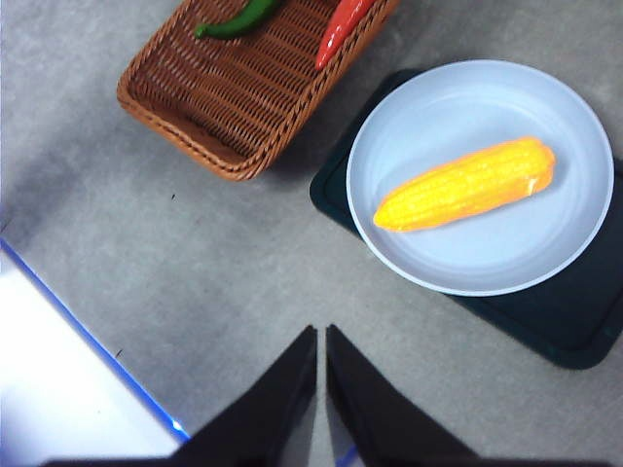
Of the yellow-orange corn and the brown wicker basket, which one is farther from the camera?
Answer:
brown wicker basket
Jaw opening for the yellow-orange corn, in cm? Digits only.
Answer:
4.5
Give me a length estimate for the yellow-orange corn. Measure in cm. Digits only.
Answer:
13.7
As seen in the photo, which lies farther from the camera: the green pepper or the light-blue plate?
Answer:
green pepper
